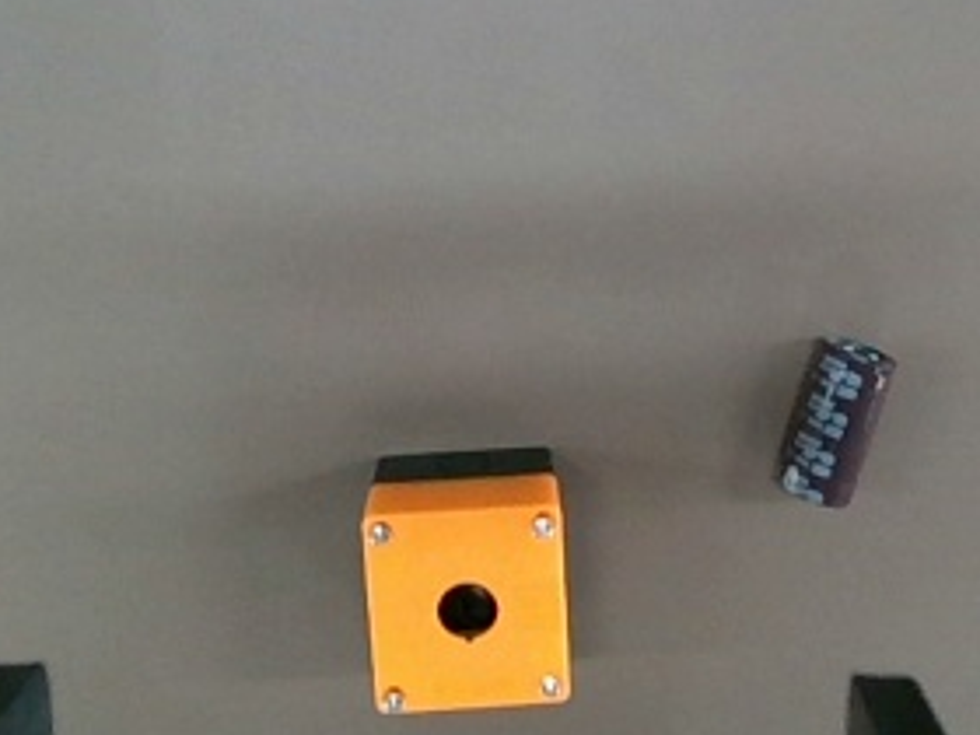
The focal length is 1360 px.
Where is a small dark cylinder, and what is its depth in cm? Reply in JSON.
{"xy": [834, 418], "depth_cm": 52.5}
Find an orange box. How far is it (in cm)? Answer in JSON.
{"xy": [467, 593], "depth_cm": 50.6}
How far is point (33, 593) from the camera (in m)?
0.55
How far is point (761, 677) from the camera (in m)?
0.57
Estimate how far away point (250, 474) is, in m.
0.54
